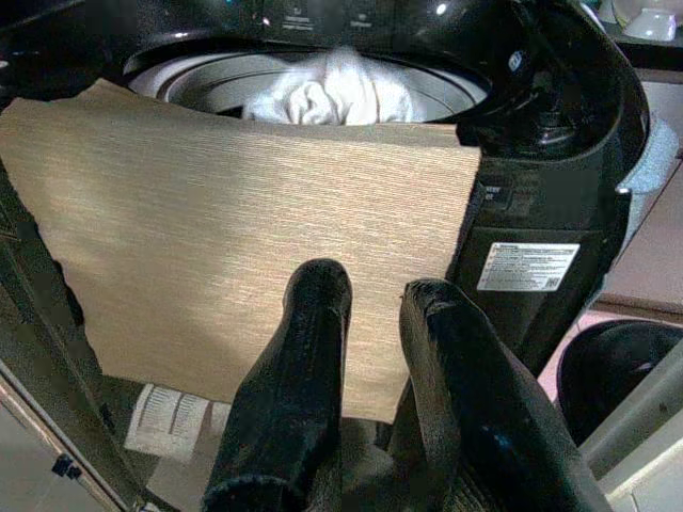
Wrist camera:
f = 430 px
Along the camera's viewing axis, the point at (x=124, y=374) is 17.6 inches out.
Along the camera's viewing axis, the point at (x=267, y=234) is 12.0 inches out.
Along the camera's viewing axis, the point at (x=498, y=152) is 11.0 inches out.
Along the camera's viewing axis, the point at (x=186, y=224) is 12.3 inches out.
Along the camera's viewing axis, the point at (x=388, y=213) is 11.4 inches out.
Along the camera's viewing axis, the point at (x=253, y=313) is 13.9 inches out.
